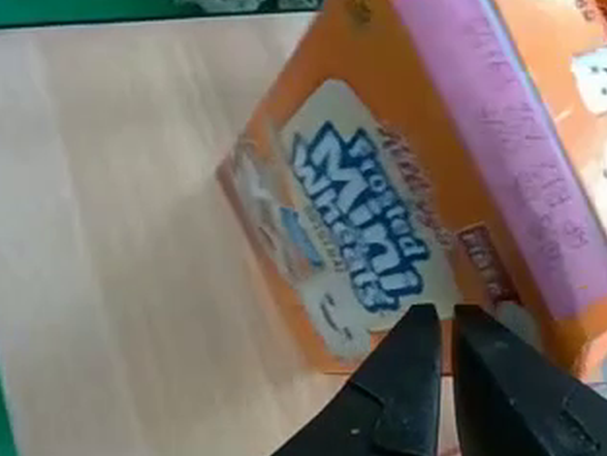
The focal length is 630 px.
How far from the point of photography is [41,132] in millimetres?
191

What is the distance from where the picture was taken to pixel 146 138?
200 millimetres

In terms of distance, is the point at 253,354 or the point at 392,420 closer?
the point at 392,420

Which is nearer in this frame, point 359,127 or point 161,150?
point 359,127

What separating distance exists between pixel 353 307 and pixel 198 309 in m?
0.064

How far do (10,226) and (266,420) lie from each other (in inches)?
3.52

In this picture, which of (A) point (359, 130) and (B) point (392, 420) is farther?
(A) point (359, 130)

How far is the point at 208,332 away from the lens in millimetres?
193

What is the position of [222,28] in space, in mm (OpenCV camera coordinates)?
(-26, -66, 214)

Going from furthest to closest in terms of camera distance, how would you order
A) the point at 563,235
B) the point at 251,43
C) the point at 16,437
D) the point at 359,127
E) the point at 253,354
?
the point at 251,43
the point at 253,354
the point at 16,437
the point at 359,127
the point at 563,235

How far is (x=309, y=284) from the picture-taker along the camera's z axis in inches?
6.49

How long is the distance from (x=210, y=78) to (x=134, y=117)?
27 millimetres

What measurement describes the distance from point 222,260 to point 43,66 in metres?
0.075

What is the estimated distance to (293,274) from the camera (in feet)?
0.567

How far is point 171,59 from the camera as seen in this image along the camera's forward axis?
0.680 feet

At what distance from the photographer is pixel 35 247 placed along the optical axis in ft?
0.604

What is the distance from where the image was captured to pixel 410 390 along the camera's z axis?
72mm

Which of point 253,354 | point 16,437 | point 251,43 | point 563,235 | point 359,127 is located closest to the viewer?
point 563,235

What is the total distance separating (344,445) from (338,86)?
0.071 meters

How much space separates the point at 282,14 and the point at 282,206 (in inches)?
3.63

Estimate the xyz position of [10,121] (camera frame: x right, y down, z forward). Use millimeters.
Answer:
(-80, -30, 189)

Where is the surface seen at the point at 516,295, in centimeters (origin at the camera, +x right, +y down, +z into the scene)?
(3.4, 1.1, 9.6)

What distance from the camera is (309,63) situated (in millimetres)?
121
